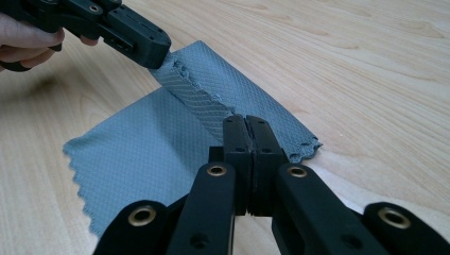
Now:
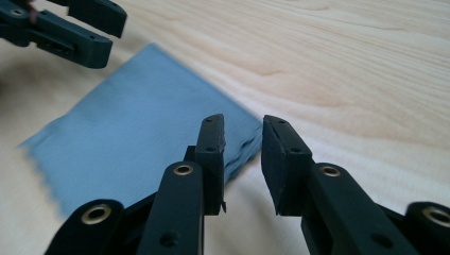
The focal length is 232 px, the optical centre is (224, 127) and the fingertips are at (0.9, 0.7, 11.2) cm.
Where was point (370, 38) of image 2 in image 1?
[399, 86]
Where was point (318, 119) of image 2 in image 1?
[335, 168]
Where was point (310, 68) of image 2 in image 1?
[333, 111]
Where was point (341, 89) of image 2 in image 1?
[362, 139]
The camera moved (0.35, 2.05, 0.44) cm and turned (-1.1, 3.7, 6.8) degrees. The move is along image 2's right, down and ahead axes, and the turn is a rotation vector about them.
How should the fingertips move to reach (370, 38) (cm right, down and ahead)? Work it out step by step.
Same point in image 1: (399, 86)
Lens distortion: small
Without the rotation = (399, 86) rotated by (1.1, -3.7, -6.8) degrees = (371, 65)
Shift in y = 65 − 38 = 27 px
Pixels from centre = 65 − 127 = -62 px
Depth = (focal length × move down − pixels from centre × move ahead) / shift = (232 × 2.05 − (-62) × 0.44) / 27 = (475.6 − (-27.28)) / 27 = 502.88 / 27 = 18.6 cm
Right of the camera ≈ 11.9 cm
Down from the camera ≈ -7.2 cm
From the fingertips = (right, down, depth) − fingertips = (11.9, -7.2, 18.6) − (0.9, 0.7, 11.2) = (11.0, -7.9, 7.4) cm
Between the fingers? no
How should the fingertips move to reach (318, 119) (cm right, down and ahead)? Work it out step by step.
Same point in image 1: (335, 168)
Lens distortion: small
Without the rotation = (335, 168) rotated by (1.1, -3.7, -6.8) degrees = (321, 150)
Shift in y = 150 − 119 = 31 px
Pixels from centre = 150 − 127 = 23 px
Depth = (focal length × move down − pixels from centre × move ahead) / shift = (232 × 2.05 − 23 × 0.44) / 31 = (475.6 − 10.12) / 31 = 465.48 / 31 = 15.0 cm
Right of the camera = (x − centre x) × depth / focal length = (318 − 224) × 15.0 / 232 = 6.1 cm
Down from the camera = (y − centre y) × depth / focal length = (119 − 127) × 15.0 / 232 = -0.5 cm
From the fingertips = (right, down, depth) − fingertips = (6.1, -0.5, 15.0) − (0.9, 0.7, 11.2) = (5.2, -1.2, 3.8) cm
Between the fingers? no
